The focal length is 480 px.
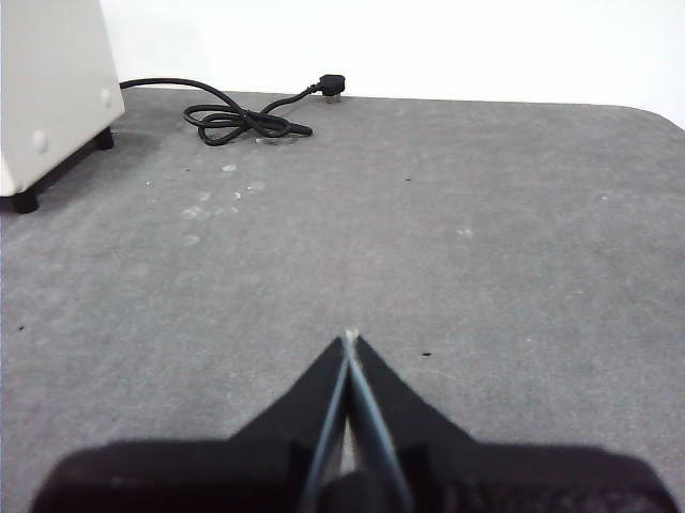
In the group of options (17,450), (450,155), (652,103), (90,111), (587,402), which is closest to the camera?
(17,450)

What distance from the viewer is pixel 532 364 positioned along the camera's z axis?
0.936 ft

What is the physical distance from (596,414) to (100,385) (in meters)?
0.267

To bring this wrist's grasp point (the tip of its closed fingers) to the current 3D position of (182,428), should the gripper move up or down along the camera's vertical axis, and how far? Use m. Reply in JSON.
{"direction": "down", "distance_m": 0.061}

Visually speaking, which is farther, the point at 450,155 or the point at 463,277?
the point at 450,155

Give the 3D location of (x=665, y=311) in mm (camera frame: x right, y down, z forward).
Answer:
(214, 39, 330)

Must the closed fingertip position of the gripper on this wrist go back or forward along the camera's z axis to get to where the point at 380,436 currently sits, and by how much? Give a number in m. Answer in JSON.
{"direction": "back", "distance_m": 0.052}

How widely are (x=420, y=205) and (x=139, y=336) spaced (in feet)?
0.857

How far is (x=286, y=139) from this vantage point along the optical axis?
570 millimetres

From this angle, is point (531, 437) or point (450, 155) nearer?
point (531, 437)

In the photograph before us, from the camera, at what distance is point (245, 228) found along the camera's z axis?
1.318 feet

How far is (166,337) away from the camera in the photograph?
29.4 centimetres

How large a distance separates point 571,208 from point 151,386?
379mm

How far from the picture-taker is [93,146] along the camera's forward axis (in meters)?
0.527

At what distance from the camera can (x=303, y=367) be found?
278mm

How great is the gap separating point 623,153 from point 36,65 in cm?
59.8

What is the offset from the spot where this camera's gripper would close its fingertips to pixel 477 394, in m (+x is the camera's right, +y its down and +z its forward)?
(0.070, 0.051, 0.132)

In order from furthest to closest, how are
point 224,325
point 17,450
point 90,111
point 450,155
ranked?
point 450,155, point 90,111, point 224,325, point 17,450

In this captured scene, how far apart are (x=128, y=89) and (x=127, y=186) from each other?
1.079 feet

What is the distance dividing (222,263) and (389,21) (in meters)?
0.468

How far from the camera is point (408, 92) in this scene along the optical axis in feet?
2.357

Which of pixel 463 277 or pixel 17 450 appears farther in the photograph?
pixel 463 277

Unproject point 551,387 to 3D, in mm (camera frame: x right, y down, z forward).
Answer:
(113, 75, 273)

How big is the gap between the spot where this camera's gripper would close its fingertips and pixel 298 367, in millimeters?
152

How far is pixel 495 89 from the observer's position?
2.326 feet

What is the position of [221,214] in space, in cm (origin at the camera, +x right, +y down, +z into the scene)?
(-11.3, -3.5, 41.9)

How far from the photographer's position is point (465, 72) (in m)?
0.696
